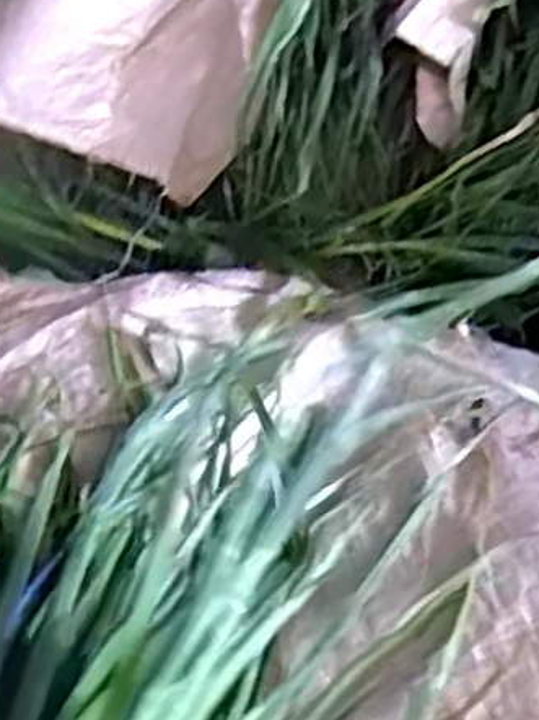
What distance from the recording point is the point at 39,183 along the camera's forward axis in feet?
3.469

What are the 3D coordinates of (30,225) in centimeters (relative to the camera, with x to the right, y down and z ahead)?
(-23.3, -13.1, 107.0)

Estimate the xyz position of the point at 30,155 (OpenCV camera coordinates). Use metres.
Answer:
(-0.230, -0.196, 1.052)

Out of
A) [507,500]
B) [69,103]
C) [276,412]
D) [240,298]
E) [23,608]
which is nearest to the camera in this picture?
[23,608]

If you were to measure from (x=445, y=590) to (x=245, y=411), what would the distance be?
0.176m

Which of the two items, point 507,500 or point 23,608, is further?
point 507,500

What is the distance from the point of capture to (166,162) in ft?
3.379

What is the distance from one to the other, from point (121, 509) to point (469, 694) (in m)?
0.193

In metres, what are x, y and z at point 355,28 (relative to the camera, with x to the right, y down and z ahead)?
(0.075, -0.289, 0.957)

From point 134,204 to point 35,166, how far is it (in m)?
0.103

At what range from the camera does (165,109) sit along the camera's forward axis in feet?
3.328

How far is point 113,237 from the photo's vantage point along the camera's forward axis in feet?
3.519

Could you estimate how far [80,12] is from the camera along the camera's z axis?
3.107 ft

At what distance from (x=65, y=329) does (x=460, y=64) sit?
423 mm

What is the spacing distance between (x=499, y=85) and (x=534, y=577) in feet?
1.644

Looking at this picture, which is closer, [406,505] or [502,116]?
[406,505]

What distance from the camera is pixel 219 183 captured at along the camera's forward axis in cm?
100.2

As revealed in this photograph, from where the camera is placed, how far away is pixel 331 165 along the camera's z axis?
38.05 inches

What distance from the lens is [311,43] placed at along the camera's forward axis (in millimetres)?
939

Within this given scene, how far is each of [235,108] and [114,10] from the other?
0.453 feet

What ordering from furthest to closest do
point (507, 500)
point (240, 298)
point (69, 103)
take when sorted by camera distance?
point (69, 103) > point (240, 298) > point (507, 500)

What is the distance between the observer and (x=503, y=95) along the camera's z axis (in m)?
0.936

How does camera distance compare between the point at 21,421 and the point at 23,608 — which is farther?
the point at 21,421
